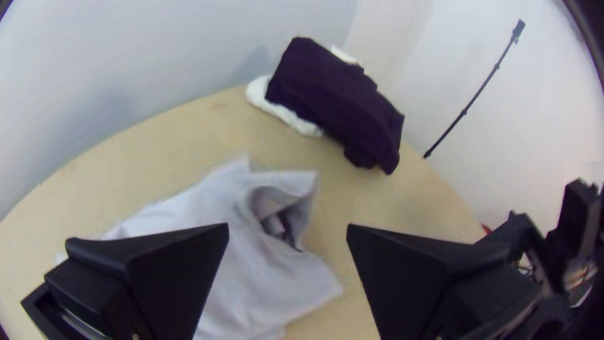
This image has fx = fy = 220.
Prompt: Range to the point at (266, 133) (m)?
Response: ~0.361 m

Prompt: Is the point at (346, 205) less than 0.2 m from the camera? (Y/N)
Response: N

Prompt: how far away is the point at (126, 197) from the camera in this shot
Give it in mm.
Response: ~238 mm

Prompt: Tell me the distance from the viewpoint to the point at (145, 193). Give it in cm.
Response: ~25.0 cm

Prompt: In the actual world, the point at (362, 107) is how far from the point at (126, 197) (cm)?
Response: ~37.7 cm

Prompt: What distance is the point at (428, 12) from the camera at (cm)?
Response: ~95.7 cm

